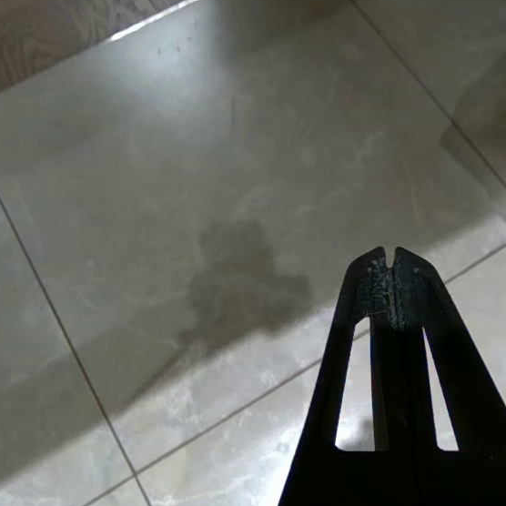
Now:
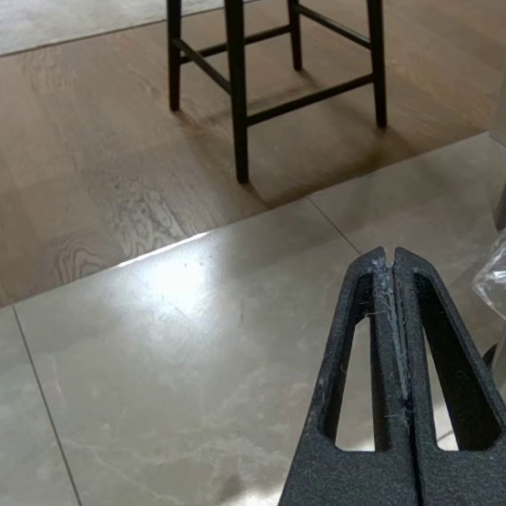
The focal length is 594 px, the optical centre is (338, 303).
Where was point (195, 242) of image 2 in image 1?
[168, 19]
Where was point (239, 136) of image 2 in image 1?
out of view
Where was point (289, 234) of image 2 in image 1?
[286, 2]
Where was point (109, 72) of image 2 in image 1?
out of view
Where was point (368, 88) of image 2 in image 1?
out of view
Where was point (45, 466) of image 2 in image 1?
[30, 311]
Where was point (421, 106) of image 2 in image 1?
out of view
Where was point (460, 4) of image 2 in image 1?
out of view
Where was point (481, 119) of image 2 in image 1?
out of view
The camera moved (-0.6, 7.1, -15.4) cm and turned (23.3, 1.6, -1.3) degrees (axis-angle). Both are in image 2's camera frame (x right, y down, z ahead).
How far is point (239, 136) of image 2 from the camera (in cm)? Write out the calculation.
Match in image 1: out of view, so can't triangulate
Estimated depth ≈ 126.9 cm
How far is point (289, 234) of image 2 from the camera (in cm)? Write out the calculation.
Match in image 1: (286, 2)
Lens distortion: small
With the camera's turn undone = (286, 2) rotated by (-23.3, -1.6, 1.3) degrees = (279, 264)
Shift in y = 264 - 234 = 30 px
Pixels from centre = 264 - 303 = -39 px
Depth = (focal length * move down - pixels from centre * move ahead) / shift = (594 * 7.1 - (-39) * (-15.4)) / 30 = (4217.4 - 600.6) / 30 = 3616.8 / 30 = 120.6 cm
